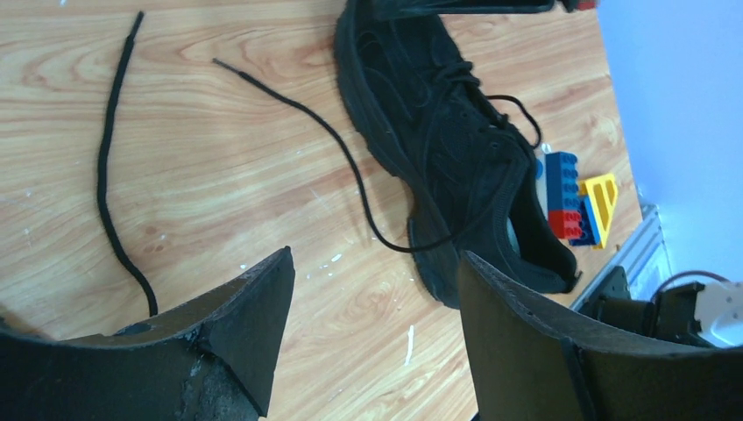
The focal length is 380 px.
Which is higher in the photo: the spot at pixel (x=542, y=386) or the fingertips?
the fingertips
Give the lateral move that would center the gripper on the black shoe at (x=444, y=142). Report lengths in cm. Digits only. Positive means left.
-4.7
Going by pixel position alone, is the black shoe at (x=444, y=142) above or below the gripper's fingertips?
above
